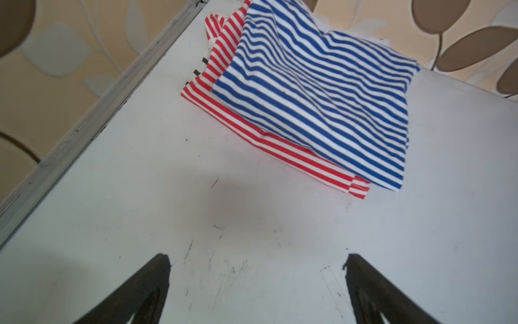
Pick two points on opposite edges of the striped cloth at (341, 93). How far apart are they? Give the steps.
Actual span ≈ 21.4 cm
Endpoints: (238, 45), (407, 125)
Apparent span = √((407 - 238)² + (125 - 45)²) = 187 px
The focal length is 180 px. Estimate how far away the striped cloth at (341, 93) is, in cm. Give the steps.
Distance from the camera = focal length · actual span / apparent span = 180 · 21.4 / 187 = 20.6 cm
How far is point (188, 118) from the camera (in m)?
0.23
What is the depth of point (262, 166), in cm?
22.1
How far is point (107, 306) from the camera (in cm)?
6.1
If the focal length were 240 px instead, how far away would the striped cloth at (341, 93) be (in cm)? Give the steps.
Distance from the camera = focal length · actual span / apparent span = 240 · 21.4 / 187 = 27.5 cm
